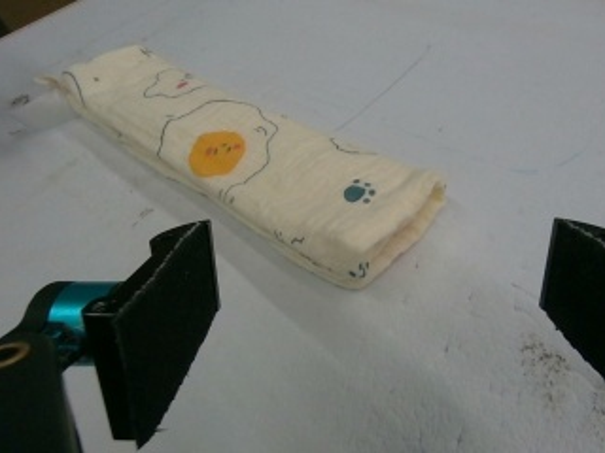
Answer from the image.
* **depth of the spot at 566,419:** 13.5 centimeters.
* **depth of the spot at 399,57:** 30.4 centimeters.
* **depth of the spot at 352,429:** 15.1 centimeters.
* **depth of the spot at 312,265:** 19.2 centimeters.
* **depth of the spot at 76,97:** 31.5 centimeters.
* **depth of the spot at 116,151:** 30.5 centimeters.
